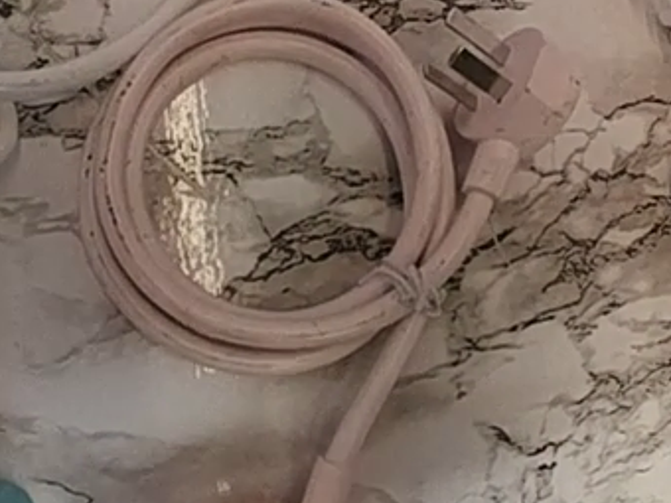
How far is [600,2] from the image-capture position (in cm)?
20.8

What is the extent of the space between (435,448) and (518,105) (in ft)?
0.327

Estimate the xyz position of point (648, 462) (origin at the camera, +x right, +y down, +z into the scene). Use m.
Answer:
(0.110, 0.075, 0.209)

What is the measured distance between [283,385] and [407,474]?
4.5 cm

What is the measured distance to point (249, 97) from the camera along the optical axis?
0.567 feet

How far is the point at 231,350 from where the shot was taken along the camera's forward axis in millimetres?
165

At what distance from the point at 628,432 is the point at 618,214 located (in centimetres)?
7.6

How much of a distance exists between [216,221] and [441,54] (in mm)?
82

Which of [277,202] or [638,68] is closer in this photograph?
[277,202]

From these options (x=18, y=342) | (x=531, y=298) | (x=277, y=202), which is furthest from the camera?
(x=531, y=298)

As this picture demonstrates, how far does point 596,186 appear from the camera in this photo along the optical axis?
0.204m

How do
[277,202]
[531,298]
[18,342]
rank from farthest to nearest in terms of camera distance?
[531,298] → [277,202] → [18,342]

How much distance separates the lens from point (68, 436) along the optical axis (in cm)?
15.7

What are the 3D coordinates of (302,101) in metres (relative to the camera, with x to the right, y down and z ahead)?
(-0.009, -0.040, 0.177)

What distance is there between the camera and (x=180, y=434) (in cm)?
16.5

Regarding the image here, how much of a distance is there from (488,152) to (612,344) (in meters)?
0.083

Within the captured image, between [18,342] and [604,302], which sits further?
[604,302]

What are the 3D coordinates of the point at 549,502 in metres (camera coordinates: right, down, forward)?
(0.068, 0.081, 0.197)

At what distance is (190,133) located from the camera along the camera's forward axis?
0.168 m

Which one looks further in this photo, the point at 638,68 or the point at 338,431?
the point at 638,68

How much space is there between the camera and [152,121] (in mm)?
165

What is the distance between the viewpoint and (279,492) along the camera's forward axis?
172mm

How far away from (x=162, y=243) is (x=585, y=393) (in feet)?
0.453
